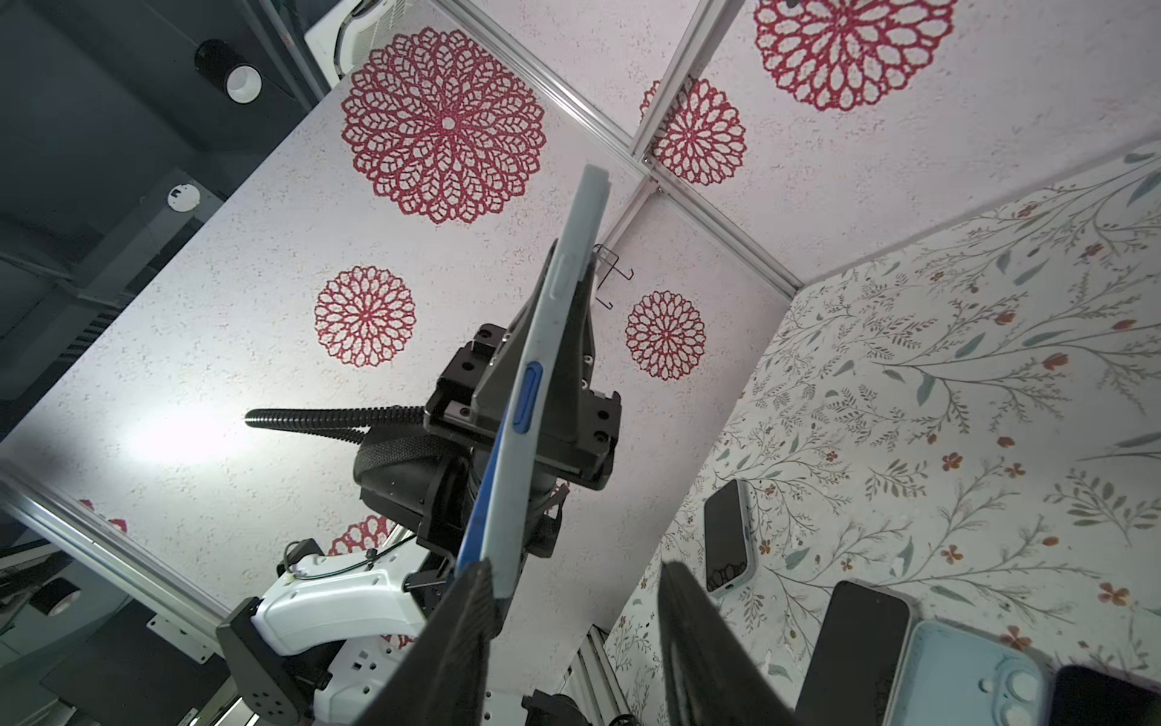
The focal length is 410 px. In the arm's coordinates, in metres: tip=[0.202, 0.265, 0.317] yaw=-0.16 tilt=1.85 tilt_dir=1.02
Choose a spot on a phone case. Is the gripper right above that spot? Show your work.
Phone case: pixel (557, 327)
Going straight down, the gripper lands: below the picture
Offset right in the picture ≈ 0.044 m
Offset up in the picture ≈ 0.041 m
Picture right, in the arm's axes = (cos(yaw), sin(yaw)) = (cos(-0.16), sin(-0.16)) = (0.987, -0.159)
Picture up, in the arm's axes = (-sin(yaw), cos(yaw)) = (0.159, 0.987)
Move = offset right × picture right + offset up × picture up = 0.044 × (0.987, -0.159) + 0.041 × (0.159, 0.987) = (0.050, 0.033) m
New position = tip + move = (0.202, 0.265) + (0.050, 0.033) = (0.252, 0.298) m
Distance to move = √(0.050² + 0.033²) = 0.060 m
Lined up (within 0.02 m)? 0.060 ≥ 0.02, so no
